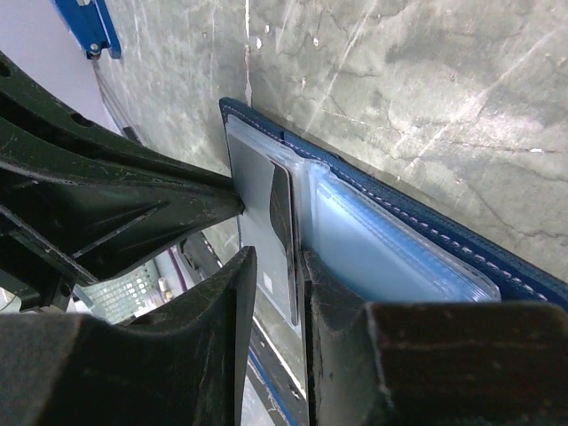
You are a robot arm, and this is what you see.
The camera sees the spot at pixel (x=300, y=356) at a depth of 8.3 inches.
The spot at pixel (x=309, y=203) and the spot at pixel (x=32, y=201) are 4.5 inches apart.
In this photo, of the spot at pixel (x=31, y=98) and the spot at pixel (x=379, y=358), the one closer to the camera is the spot at pixel (x=379, y=358).
In this image, the depth of the spot at pixel (x=543, y=210) is roughly 2.6 inches.
The distance from the camera to the spot at pixel (x=303, y=85) is 4.6 inches.
